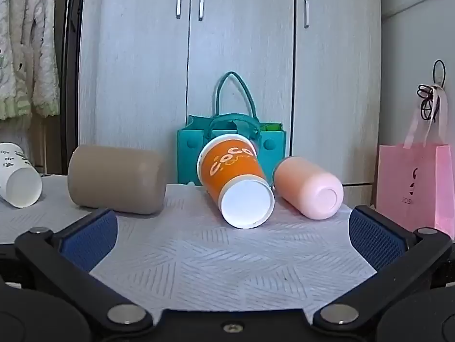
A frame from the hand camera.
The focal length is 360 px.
- depth from camera for the pink bag
[A] 89.3 centimeters
[B] 44.1 centimeters
[C] 21.8 centimeters
[D] 10.8 centimeters
- A
- Give me the width of the pink cup at (x=312, y=189), please.
[A] 4.1 centimeters
[B] 8.2 centimeters
[C] 5.8 centimeters
- C
- What's the depth of the pink cup at (x=312, y=189) in this frame?
[A] 41.7 centimeters
[B] 26.3 centimeters
[C] 66.0 centimeters
- A
